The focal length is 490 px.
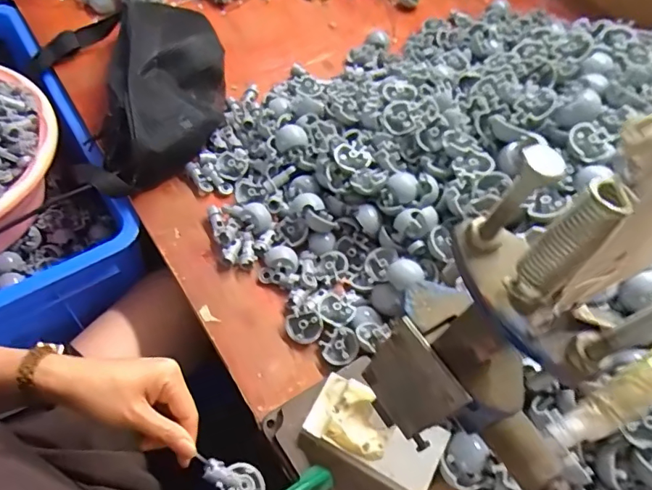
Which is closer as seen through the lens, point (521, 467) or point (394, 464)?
point (521, 467)

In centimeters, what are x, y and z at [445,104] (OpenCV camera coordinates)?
(12.9, -15.3, 57.7)

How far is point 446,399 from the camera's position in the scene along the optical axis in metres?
0.257

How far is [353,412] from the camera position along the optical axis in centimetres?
41.6

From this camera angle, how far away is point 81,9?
81.0 cm

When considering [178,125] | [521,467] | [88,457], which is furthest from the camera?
[178,125]

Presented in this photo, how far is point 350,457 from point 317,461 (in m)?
0.033

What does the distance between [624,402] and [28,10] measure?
0.987 meters

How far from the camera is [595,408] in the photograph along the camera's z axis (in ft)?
0.909

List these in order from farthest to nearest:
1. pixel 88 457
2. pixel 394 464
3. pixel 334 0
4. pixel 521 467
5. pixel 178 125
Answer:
1. pixel 334 0
2. pixel 178 125
3. pixel 88 457
4. pixel 394 464
5. pixel 521 467

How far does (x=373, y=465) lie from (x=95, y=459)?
0.307 m

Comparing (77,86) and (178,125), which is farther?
(77,86)

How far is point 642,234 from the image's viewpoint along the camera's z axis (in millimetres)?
153

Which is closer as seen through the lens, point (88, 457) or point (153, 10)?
point (88, 457)

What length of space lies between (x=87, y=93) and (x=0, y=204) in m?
0.219

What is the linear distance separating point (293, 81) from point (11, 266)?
460 millimetres

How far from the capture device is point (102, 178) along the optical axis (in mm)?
545

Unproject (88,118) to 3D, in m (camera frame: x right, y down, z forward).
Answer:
(-0.352, -0.186, 0.697)

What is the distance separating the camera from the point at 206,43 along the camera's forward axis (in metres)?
0.630

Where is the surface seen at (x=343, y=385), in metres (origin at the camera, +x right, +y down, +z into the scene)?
(0.014, 0.125, 0.430)

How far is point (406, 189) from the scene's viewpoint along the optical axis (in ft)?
1.745

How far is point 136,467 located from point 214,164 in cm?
36.6

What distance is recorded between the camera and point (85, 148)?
58.6cm
